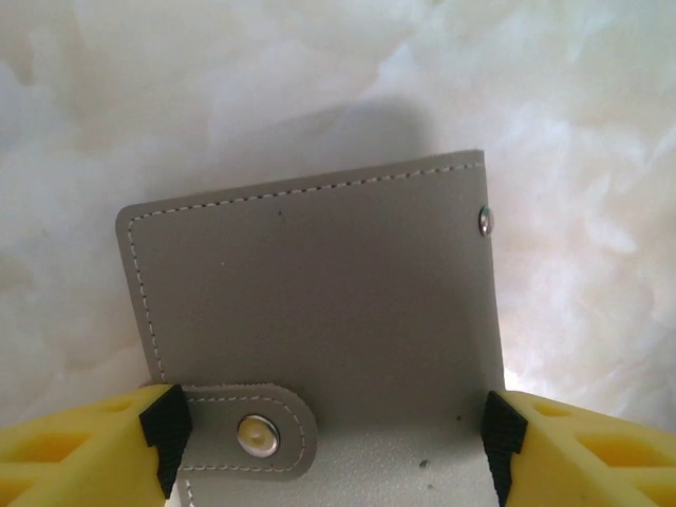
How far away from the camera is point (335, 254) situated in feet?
0.284

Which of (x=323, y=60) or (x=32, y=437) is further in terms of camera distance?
(x=323, y=60)

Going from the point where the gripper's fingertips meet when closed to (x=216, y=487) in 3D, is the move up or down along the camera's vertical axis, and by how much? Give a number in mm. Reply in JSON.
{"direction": "down", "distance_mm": 20}

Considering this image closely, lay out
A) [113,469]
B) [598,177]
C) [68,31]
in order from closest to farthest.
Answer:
[113,469], [68,31], [598,177]

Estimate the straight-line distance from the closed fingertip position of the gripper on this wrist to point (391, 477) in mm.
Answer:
21

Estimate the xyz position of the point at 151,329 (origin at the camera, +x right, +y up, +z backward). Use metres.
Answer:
(-0.040, -0.016, -0.092)

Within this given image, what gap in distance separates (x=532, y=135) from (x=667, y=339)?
0.080m

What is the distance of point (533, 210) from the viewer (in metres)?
0.113

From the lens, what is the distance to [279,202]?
0.281ft

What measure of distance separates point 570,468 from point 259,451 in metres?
0.061

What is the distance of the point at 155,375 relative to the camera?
9.3 cm

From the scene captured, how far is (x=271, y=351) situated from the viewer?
0.090m

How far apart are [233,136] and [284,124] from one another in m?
0.012

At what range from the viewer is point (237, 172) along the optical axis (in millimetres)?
96

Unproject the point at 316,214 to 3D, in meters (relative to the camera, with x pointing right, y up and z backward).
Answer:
(-0.003, 0.009, -0.086)

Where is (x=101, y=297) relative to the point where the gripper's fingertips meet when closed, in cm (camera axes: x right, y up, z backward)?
(-5.3, 2.5, 0.0)

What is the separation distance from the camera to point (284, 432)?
0.298ft

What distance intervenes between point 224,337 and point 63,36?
71 mm

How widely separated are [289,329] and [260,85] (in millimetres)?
55

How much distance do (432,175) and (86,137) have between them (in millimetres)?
74

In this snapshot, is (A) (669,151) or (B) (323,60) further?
(A) (669,151)

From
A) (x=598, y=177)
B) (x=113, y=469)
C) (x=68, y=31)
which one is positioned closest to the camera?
(x=113, y=469)

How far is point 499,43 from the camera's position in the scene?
0.343ft

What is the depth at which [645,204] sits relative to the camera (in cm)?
12.0

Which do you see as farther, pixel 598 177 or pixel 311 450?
pixel 598 177

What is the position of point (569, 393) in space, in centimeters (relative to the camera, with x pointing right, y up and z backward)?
(7.2, -4.1, -12.3)

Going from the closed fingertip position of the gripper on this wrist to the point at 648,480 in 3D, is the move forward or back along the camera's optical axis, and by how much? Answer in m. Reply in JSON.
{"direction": "back", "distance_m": 0.037}
